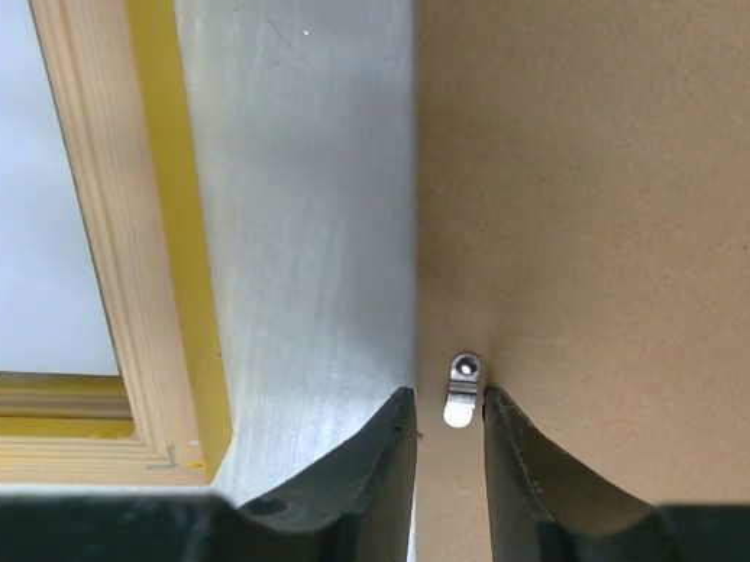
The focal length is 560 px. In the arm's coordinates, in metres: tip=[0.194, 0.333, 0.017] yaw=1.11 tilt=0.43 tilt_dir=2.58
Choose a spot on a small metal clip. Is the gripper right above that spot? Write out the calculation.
Small metal clip: pixel (468, 367)
Going straight down, the gripper lands at: (433, 390)
Offset right in the picture ≈ 0.009 m
Offset up in the picture ≈ 0.007 m
Picture right, in the arm's axes = (cos(yaw), sin(yaw)) = (cos(1.11), sin(1.11)) = (0.445, 0.896)
Picture up, in the arm's axes = (-sin(yaw), cos(yaw)) = (-0.896, 0.445)
Move = offset right × picture right + offset up × picture up = 0.009 × (0.445, 0.896) + 0.007 × (-0.896, 0.445) = (-0.002, 0.011) m
Target = tip + move = (0.194, 0.333) + (-0.002, 0.011) = (0.192, 0.344) m
Length of the move = √((-0.002)² + 0.011²) = 0.011 m
Lined up (within 0.02 m)? 0.011 < 0.02, so yes
